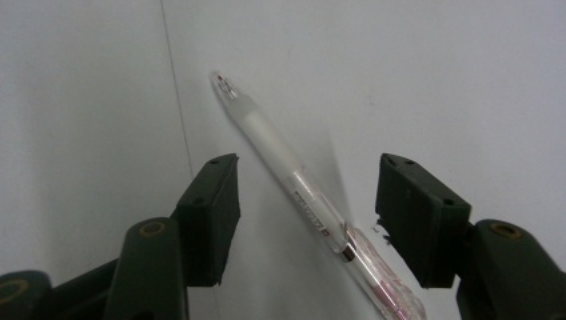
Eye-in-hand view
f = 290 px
What's the depth of the point at 232,152 in this frame? No need to be exact. 125 millimeters
Does the point at 411,28 fall at a range of less than 200 millimeters from the camera? Yes or no? yes
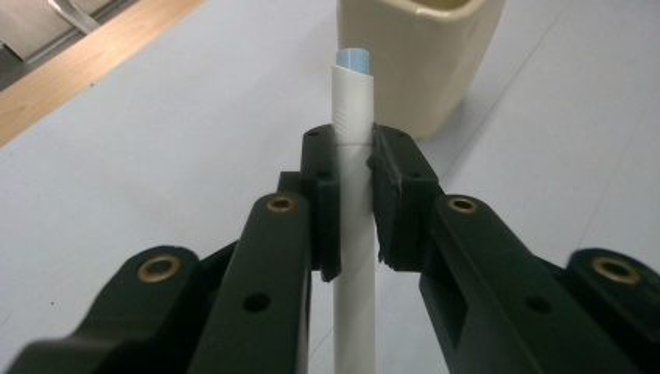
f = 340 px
What's the depth of the point at 206,42 in this frame? No need to be exact. 317 millimeters
Does the light blue end cap at 354,61 fall at a range of less than 40 millimeters from the camera? Yes or no? no
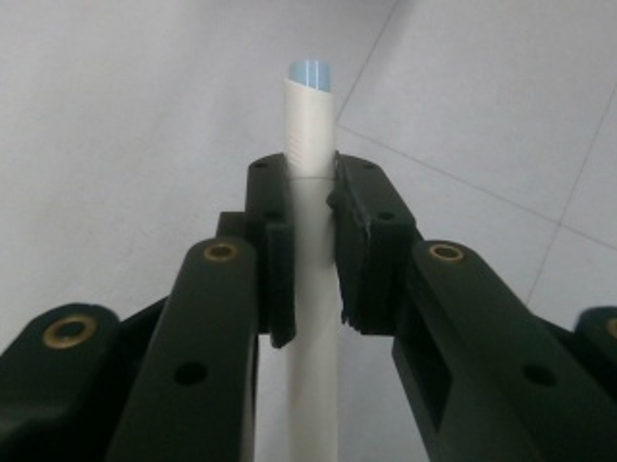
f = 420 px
What's the depth of the blue-grey mat at 18,145 in this frame? No need to be exact. 166 millimeters
Does the white pen at 311,239 fall at a range of less than 41 millimeters from the camera? Yes or no? no
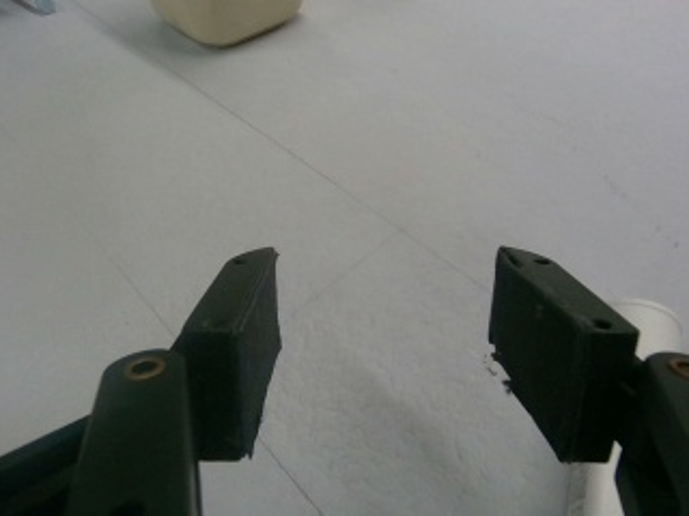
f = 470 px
What's the depth of the point at 679,87 in this frame? No need to be exact. 248 millimeters
Does the point at 427,392 fall at a range of less than 300 millimeters from the camera? Yes or no? yes
